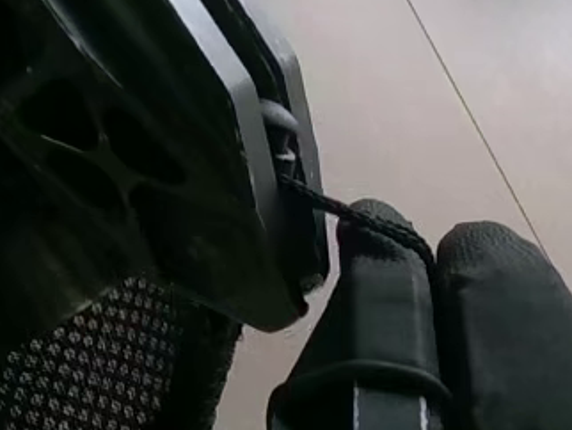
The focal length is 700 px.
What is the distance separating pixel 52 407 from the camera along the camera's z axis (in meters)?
0.126

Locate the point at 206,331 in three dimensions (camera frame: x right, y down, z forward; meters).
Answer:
(-0.014, 0.021, 0.127)

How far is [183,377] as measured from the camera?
12.9 cm

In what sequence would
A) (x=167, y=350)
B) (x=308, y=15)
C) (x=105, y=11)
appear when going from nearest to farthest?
(x=105, y=11) → (x=167, y=350) → (x=308, y=15)

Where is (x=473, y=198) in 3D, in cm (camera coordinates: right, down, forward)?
(6.6, -0.6, 24.3)

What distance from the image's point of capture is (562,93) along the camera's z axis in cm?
29.4

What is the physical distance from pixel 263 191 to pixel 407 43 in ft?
0.673

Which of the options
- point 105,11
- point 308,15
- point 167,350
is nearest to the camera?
point 105,11

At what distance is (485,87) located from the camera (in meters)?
0.271

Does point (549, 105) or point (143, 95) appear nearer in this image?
point (143, 95)

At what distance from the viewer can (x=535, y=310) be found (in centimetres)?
6.5

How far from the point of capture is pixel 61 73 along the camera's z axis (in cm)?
7.0

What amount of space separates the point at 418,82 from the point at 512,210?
5.8 cm

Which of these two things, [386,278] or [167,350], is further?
[167,350]

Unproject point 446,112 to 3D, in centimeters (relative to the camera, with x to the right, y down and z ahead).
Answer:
(6.0, -3.8, 25.5)

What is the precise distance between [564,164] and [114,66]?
0.794 feet

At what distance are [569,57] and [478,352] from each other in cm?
28.3

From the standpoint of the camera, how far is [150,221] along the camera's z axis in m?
0.077

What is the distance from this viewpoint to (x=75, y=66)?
0.068m

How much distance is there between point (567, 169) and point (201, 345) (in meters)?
0.198

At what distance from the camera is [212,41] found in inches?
2.64

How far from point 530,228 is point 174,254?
0.646 feet

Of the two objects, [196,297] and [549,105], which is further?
[549,105]
